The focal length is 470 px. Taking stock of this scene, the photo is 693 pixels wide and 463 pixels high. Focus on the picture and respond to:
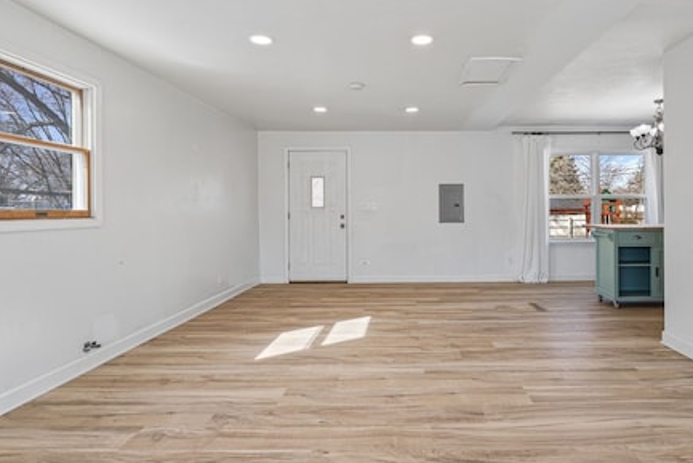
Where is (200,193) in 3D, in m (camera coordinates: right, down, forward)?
(-1.59, -0.44, 5.37)

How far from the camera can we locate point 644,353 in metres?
3.42

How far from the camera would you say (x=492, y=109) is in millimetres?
5434

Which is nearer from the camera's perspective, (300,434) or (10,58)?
(300,434)

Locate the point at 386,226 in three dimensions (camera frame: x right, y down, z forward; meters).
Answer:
(0.66, -0.08, 7.30)

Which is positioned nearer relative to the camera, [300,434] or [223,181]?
[300,434]

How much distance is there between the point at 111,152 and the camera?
3.80 m

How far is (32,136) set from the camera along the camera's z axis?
10.5 ft

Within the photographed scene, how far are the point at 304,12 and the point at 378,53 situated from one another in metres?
0.90

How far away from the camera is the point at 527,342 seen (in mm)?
3868

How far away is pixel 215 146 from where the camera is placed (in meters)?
5.75

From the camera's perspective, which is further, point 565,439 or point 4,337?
point 4,337

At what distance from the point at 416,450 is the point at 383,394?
0.70m

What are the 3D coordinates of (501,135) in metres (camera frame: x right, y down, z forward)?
(2.44, -1.50, 7.00)

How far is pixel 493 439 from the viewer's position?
7.37 ft

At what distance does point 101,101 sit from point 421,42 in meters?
2.43

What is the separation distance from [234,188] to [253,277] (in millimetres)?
1534

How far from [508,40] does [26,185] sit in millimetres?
3353

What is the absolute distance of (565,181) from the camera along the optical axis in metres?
6.89

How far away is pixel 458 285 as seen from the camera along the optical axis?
267 inches

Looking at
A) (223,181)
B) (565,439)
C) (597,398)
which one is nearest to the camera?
(565,439)

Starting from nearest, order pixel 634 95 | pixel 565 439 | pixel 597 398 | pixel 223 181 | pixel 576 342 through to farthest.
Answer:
pixel 565 439 < pixel 597 398 < pixel 576 342 < pixel 634 95 < pixel 223 181

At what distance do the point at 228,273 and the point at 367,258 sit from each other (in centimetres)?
217
